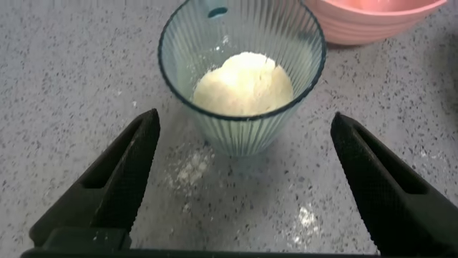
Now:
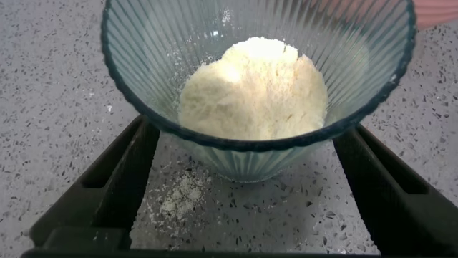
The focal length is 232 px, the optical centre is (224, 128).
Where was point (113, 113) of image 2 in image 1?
[137, 107]
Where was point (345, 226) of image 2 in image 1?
[311, 186]
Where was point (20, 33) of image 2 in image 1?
[57, 43]
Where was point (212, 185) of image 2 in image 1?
[215, 160]
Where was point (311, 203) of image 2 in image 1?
[288, 171]
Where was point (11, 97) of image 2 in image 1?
[56, 95]
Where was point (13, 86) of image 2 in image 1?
[57, 86]
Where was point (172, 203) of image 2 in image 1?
[185, 173]
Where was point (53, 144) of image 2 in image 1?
[92, 131]
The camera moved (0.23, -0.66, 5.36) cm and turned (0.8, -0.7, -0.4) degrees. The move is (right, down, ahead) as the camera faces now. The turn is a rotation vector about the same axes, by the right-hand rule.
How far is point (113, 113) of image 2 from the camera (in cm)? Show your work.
Match in image 1: (137, 107)
Lens distortion: small
With the camera's turn undone = (137, 107) rotated by (-0.8, 0.7, 0.4) degrees = (140, 110)
Shift in x = 140 - 113 = 27 px
Pixels from centre = 140 - 224 = -84 px
Depth = (focal length * move right - pixels from centre * move ahead) / shift = (232 * 0.23 - (-84) * 5.36) / 27 = (53.36 - (-450.24)) / 27 = 503.6 / 27 = 18.7 cm
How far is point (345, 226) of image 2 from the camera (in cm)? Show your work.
Match in image 1: (311, 186)
Lens distortion: small
With the camera's turn undone = (311, 186) rotated by (-0.8, 0.7, 0.4) degrees = (314, 190)
Shift in y = 190 - 226 = -36 px
Pixels from centre = 190 - 128 = 62 px
Depth = (focal length * move down - pixels from centre * move ahead) / shift = (232 * (-0.66) - 62 * 5.36) / (-36) = (-153.12 - 332.32) / (-36) = -485.44 / (-36) = 13.5 cm
